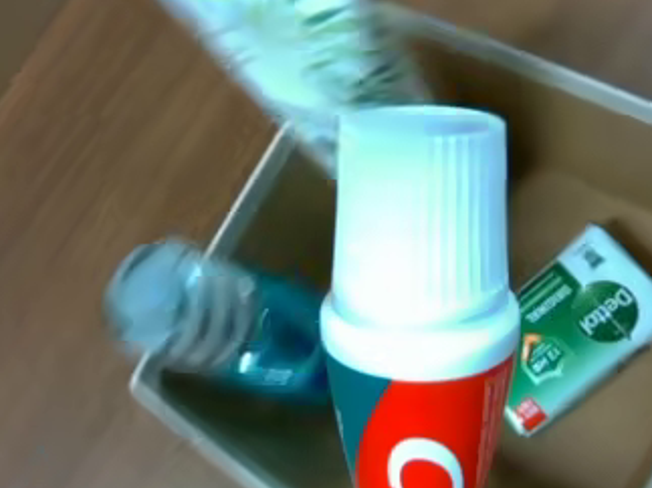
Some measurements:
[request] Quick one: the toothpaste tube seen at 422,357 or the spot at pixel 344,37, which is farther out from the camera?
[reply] spot at pixel 344,37
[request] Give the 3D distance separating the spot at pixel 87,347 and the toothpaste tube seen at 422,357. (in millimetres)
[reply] 393
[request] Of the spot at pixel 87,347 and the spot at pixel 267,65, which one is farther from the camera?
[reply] spot at pixel 87,347
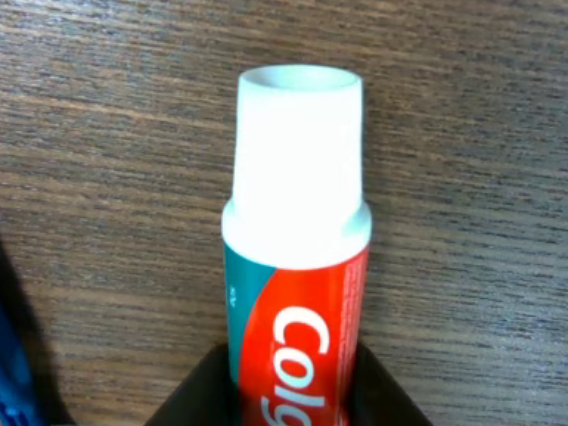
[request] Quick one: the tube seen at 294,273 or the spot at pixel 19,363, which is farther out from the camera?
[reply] spot at pixel 19,363
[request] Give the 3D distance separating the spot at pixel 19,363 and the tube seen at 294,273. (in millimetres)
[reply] 62
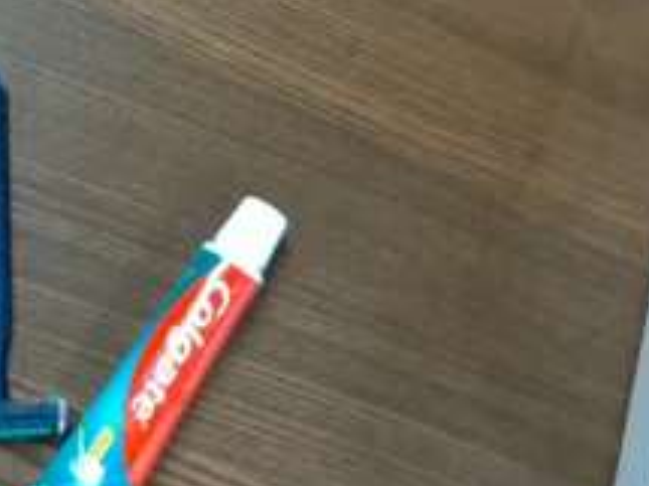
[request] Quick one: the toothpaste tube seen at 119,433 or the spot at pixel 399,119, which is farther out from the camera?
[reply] spot at pixel 399,119
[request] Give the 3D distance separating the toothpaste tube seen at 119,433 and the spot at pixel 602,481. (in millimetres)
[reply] 163
